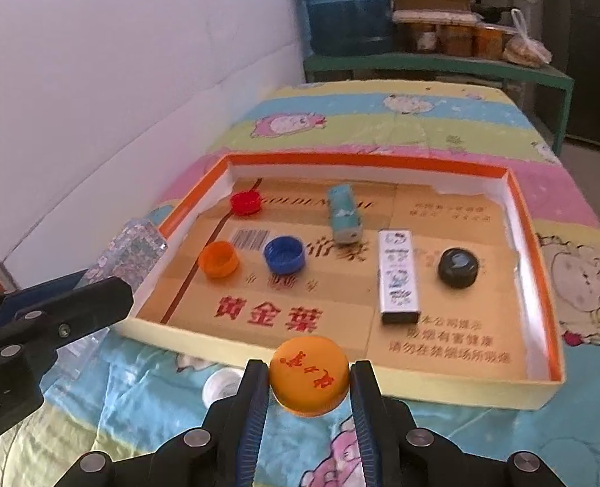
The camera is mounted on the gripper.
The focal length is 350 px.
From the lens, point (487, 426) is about 6.0 in away.
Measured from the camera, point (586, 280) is 8.4 in away.
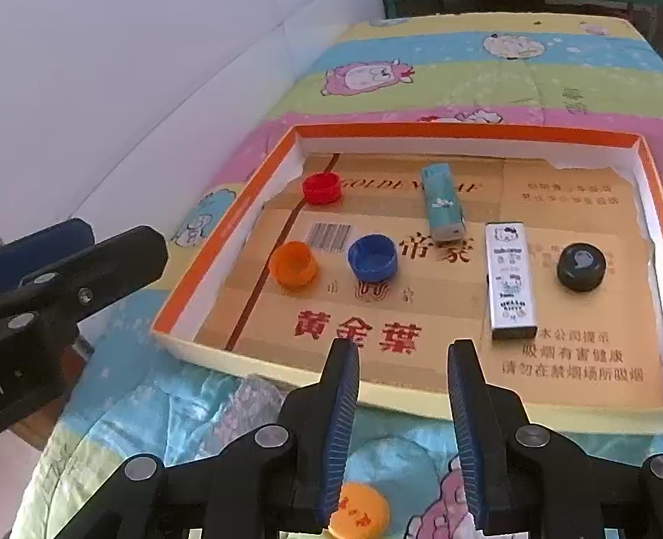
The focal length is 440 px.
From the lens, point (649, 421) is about 5.9 in away.
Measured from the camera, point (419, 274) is 10.5 in away.
